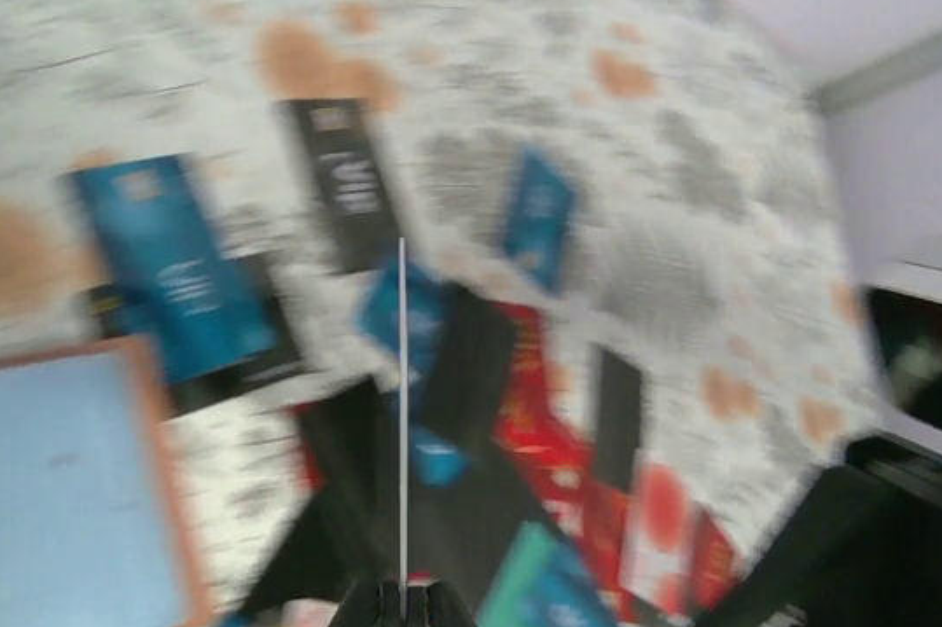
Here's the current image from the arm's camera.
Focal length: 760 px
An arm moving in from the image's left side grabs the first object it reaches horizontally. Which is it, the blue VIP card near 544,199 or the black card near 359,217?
the black card
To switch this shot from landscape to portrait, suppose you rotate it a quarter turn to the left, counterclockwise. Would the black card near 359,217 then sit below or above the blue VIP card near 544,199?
below
